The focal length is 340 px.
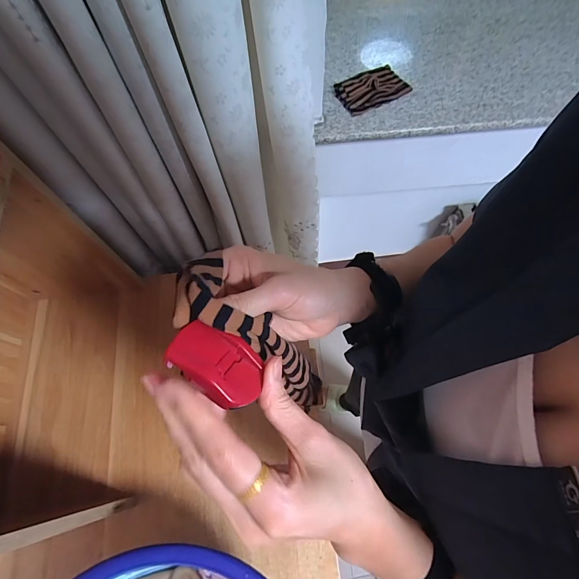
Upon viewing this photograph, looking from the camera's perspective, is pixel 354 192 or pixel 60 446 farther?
pixel 354 192

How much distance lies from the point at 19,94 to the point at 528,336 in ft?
1.901

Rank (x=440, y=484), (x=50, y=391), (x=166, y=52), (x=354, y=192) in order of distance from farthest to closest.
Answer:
(x=354, y=192), (x=50, y=391), (x=166, y=52), (x=440, y=484)

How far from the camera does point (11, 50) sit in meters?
0.400

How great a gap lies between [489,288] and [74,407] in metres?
0.687

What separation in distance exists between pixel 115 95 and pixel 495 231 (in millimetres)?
462

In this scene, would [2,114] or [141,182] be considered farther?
[141,182]

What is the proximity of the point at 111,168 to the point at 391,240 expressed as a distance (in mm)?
1024

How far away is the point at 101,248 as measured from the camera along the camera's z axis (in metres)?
0.602

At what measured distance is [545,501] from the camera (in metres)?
0.177

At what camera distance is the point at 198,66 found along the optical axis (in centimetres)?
42.6

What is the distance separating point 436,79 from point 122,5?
0.603 m

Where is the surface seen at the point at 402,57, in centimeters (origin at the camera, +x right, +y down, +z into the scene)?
(24.7, -49.1, 73.9)

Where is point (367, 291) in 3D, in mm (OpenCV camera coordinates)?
(67, 3, 282)

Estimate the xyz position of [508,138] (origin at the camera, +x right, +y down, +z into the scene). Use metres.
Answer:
(0.501, -0.339, 0.749)

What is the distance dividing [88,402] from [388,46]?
3.053 ft

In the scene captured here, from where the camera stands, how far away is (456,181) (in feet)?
2.921

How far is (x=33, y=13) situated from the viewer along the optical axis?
37.0cm

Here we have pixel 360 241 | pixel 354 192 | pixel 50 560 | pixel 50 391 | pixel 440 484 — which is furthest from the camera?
pixel 360 241

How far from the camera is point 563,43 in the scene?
74.1cm

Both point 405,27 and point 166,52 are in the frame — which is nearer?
point 166,52

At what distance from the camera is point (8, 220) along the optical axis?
51.6 cm

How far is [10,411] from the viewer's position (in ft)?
2.102
